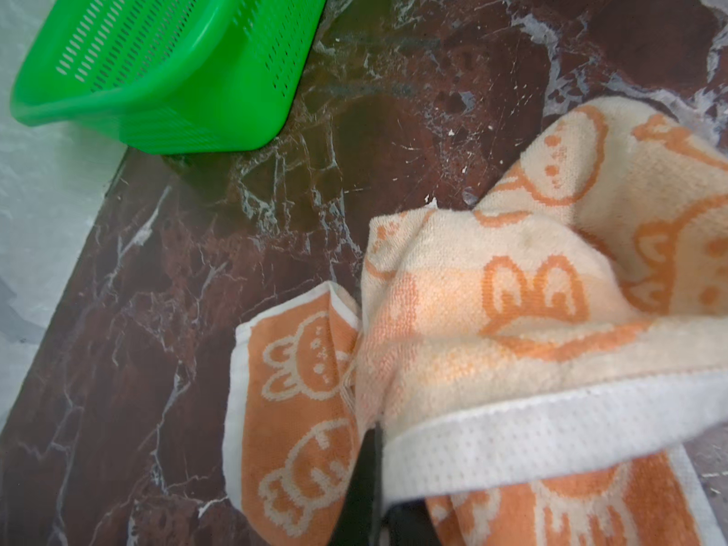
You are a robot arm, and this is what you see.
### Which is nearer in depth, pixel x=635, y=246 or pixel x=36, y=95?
Pixel x=635, y=246.

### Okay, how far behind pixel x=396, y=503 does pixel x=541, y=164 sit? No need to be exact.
82 millimeters.

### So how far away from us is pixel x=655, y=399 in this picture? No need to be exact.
62 millimeters.

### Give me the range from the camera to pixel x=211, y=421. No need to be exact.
219 millimeters.

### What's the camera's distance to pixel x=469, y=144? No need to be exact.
192 millimeters.

